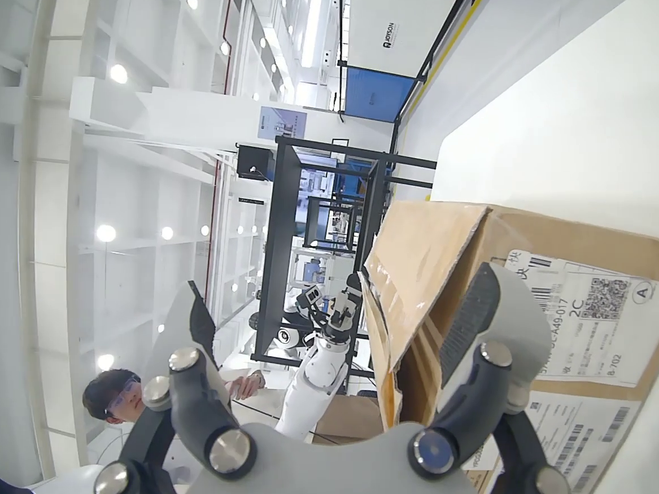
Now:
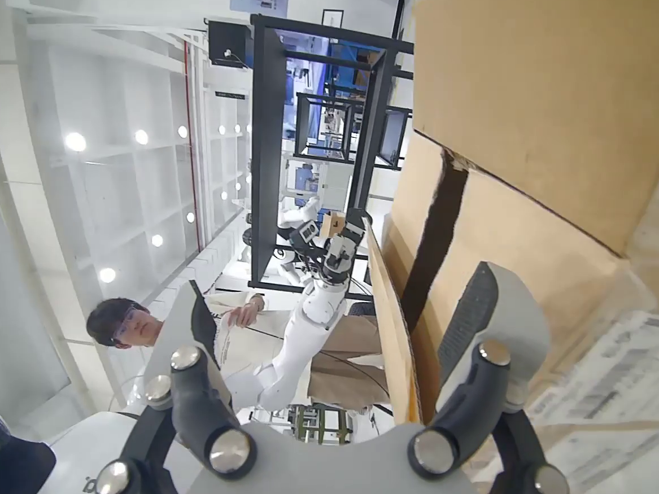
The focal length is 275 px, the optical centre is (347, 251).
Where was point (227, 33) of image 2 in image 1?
[254, 154]
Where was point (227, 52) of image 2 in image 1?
[252, 168]
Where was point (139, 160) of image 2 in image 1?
[161, 253]
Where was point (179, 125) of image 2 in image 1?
[203, 225]
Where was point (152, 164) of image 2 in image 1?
[172, 257]
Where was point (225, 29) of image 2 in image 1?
[252, 151]
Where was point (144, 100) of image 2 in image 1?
[175, 203]
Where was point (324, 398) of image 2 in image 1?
out of view
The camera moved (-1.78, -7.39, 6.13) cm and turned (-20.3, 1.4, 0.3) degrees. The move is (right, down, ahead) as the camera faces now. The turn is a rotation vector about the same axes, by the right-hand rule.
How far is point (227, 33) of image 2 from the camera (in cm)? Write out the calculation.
Match in image 1: (254, 154)
Lens distortion: too large to triangulate
Depth by eye ≈ 291.4 cm
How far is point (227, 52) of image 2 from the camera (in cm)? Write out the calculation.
Match in image 1: (252, 168)
Lens distortion: too large to triangulate
Depth by eye ≈ 301.4 cm
